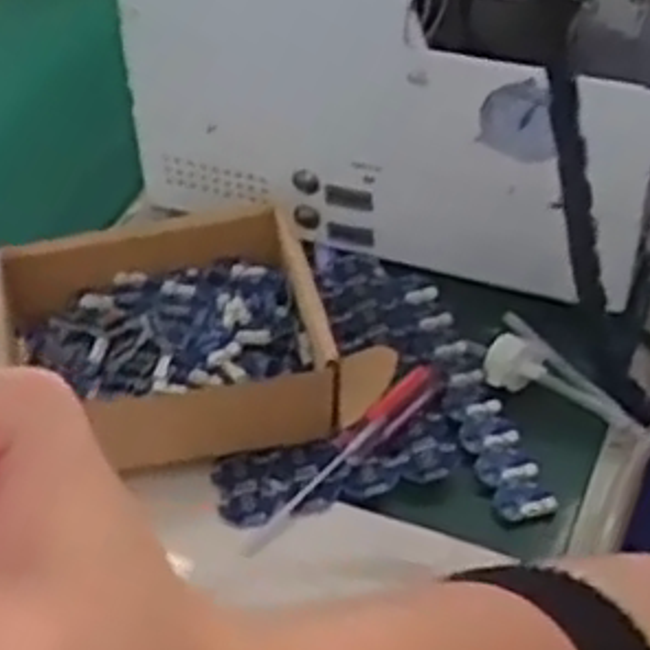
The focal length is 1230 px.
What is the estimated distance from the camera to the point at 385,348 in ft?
2.139

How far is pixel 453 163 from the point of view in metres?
0.673

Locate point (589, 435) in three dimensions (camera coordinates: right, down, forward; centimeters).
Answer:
(13.3, 5.6, 62.7)

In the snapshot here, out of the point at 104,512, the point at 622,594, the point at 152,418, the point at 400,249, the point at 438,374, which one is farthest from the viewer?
the point at 400,249

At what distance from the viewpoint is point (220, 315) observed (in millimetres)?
649

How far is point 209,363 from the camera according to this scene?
2.034 ft

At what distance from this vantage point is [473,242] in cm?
70.6

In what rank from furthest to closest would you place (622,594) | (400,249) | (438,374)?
(400,249) → (438,374) → (622,594)

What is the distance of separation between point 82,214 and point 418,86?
33.15 inches

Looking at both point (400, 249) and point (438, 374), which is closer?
point (438, 374)

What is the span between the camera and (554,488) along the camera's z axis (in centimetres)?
60.7

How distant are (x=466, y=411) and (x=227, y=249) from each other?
160 millimetres

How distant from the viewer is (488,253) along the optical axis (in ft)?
2.320

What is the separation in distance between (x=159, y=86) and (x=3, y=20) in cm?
66.9

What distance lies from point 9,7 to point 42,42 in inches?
1.91

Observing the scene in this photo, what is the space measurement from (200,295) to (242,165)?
0.092 meters

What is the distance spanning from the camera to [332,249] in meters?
0.732

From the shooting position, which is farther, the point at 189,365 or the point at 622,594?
the point at 189,365

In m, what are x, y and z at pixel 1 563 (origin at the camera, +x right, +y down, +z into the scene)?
(-0.053, 0.039, 0.199)

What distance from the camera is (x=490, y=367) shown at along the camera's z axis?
0.657 m

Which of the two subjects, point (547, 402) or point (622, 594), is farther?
point (547, 402)

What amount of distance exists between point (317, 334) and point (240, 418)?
0.183ft

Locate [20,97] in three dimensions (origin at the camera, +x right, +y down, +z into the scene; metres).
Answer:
(-0.334, -0.250, 1.336)
